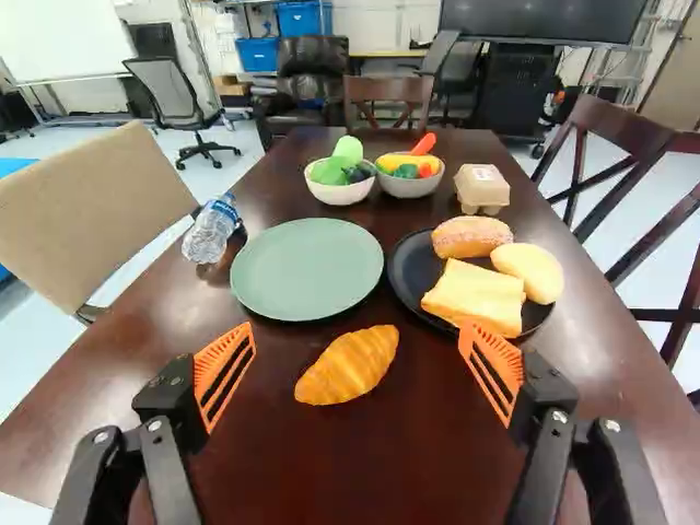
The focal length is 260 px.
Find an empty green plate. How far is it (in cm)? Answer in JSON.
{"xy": [307, 270], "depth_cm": 44.8}
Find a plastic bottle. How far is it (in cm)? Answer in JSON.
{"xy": [210, 229], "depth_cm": 45.4}
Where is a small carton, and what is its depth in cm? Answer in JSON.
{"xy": [481, 189], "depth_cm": 53.4}
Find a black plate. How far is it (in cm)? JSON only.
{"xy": [412, 287], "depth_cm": 41.1}
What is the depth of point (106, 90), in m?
3.557
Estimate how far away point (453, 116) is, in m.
3.065
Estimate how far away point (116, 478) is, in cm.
9.8
